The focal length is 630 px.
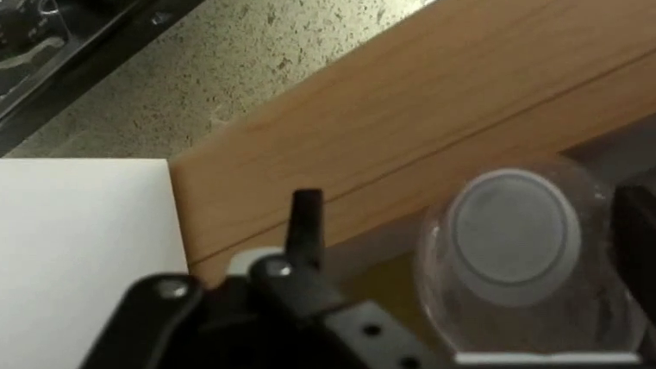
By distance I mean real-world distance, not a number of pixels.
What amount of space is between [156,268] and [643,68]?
0.688 feet

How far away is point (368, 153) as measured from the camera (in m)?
0.24

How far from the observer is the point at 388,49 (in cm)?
23.6

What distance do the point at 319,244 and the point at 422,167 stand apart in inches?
3.86

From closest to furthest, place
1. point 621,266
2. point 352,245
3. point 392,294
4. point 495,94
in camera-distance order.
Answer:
point 621,266, point 495,94, point 352,245, point 392,294

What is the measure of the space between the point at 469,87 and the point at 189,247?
0.501 ft

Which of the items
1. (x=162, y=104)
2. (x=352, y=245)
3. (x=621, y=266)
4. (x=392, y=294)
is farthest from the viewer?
(x=162, y=104)

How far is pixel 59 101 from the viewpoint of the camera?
2.548 feet

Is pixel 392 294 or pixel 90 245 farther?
pixel 392 294

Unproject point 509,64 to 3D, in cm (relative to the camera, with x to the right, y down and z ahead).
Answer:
(6.1, -4.0, 20.7)

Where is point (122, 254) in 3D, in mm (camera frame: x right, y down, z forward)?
(-87, 30, 276)

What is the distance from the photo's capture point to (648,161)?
10.19 inches

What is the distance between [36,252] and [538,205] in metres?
0.19

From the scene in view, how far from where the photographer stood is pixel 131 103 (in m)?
0.83

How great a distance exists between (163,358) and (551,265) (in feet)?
0.34

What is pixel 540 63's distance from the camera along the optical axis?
200 mm

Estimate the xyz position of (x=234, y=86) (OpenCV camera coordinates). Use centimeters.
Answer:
(-10.6, -11.1, 71.9)

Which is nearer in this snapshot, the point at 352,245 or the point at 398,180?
the point at 398,180

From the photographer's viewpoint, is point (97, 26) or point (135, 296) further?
point (97, 26)

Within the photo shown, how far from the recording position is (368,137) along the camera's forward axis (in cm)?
23.9

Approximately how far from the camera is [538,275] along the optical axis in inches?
6.32

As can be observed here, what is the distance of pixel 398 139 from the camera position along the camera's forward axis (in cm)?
23.1

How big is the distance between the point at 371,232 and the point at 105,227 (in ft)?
0.38
